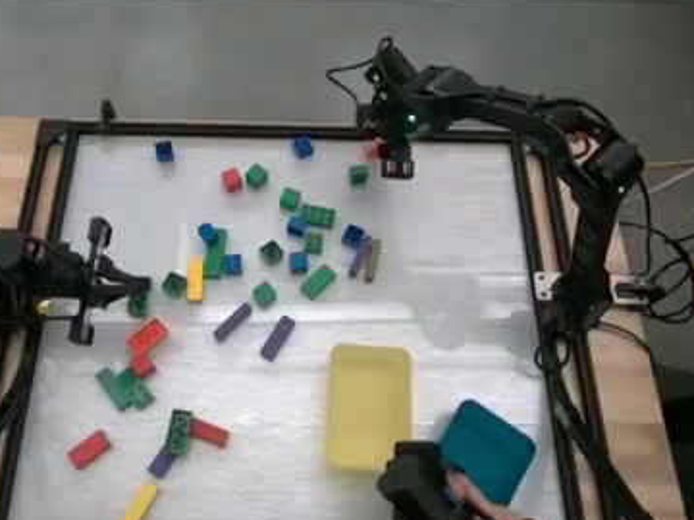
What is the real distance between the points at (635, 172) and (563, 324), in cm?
30.7
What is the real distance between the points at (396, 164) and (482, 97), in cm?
23.1
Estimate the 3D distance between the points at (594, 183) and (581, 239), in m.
0.138
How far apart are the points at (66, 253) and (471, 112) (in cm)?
58.2
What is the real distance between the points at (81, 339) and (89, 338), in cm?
5.6
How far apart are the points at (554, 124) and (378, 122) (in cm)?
32.1
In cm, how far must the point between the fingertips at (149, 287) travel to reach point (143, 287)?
1.0
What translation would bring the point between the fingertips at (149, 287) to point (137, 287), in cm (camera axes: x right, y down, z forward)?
-1.5, -0.1, -0.8
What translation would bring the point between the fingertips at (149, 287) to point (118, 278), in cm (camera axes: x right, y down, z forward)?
-4.2, -1.5, -1.0
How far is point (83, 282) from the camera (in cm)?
88.2
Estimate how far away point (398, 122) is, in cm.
99.2
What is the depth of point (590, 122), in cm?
75.4
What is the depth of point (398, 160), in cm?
103.3
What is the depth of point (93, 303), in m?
0.852
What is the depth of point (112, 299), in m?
0.895
